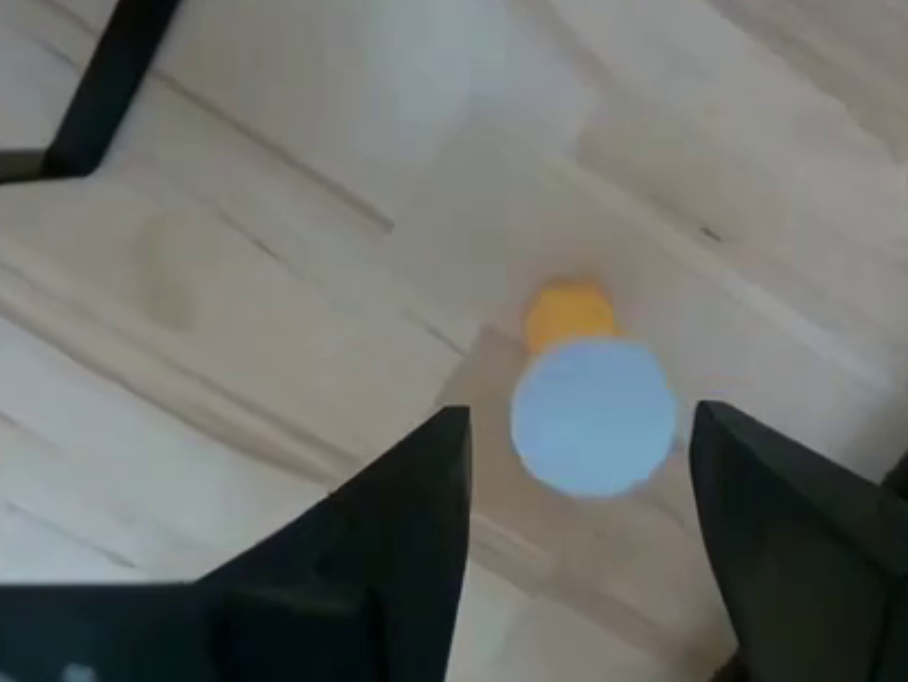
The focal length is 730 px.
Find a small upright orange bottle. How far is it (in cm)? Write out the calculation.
Location: (589, 410)
Endpoints: (515, 389), (669, 389)
Size in the image = 669 - 515 = 154 px
Physical size: about 2.4 cm
Depth = focal length * physical size / size in the image = 730 * 2.4 / 154 = 11.4 cm
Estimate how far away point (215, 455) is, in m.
0.18
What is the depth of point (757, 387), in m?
0.18
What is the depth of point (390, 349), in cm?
17.4
